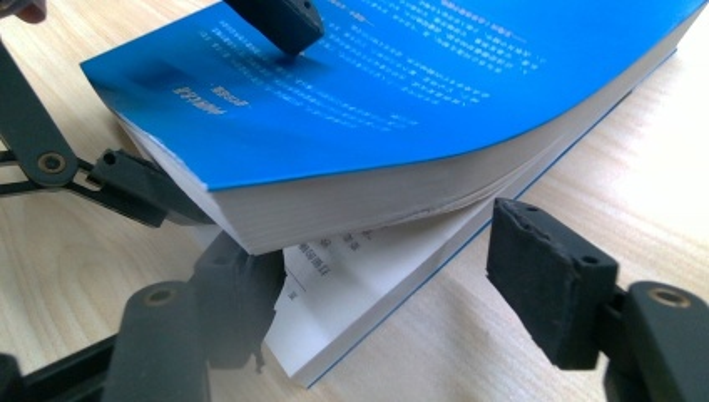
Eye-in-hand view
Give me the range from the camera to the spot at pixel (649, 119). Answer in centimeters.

About 16.7 cm

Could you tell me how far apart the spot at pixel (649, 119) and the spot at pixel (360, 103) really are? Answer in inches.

About 5.5 in

